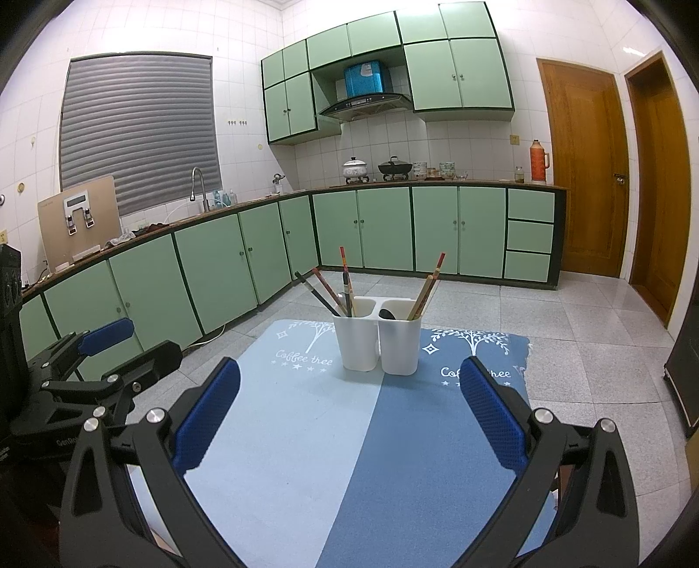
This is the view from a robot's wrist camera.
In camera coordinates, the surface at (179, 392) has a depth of 112 cm.
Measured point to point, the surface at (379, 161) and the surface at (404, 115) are 54 cm apart.
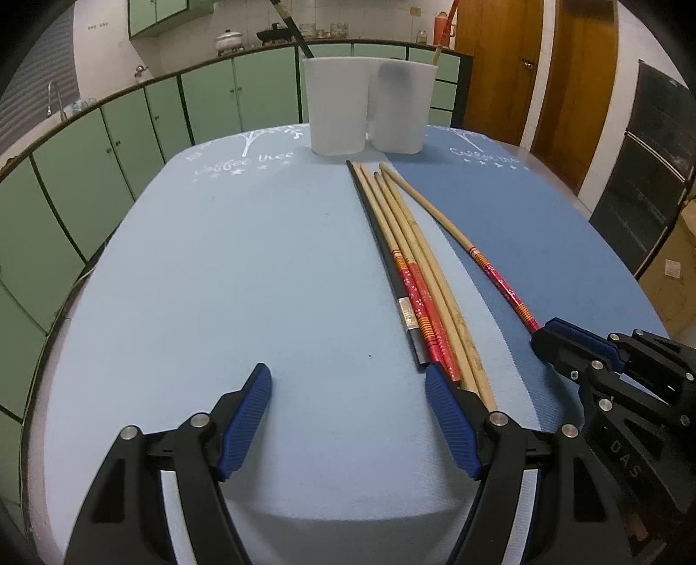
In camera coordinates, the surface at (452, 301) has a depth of 14 cm.
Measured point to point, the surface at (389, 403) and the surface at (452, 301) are 7 cm apart.
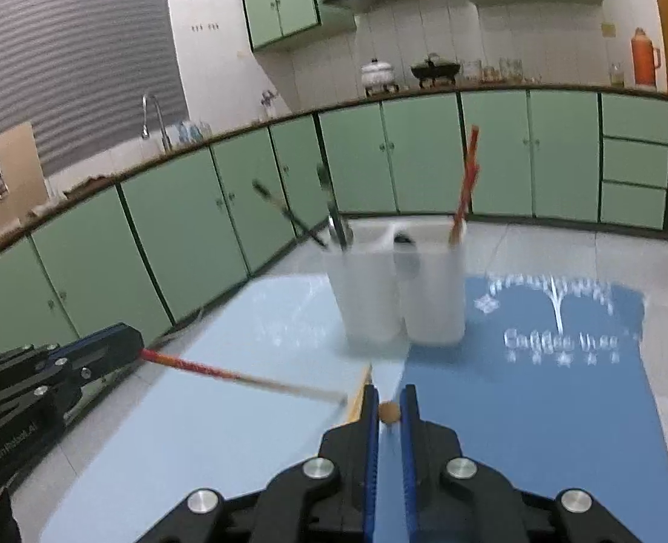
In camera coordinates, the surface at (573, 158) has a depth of 152 cm.
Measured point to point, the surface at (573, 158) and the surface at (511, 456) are 180 cm apart.
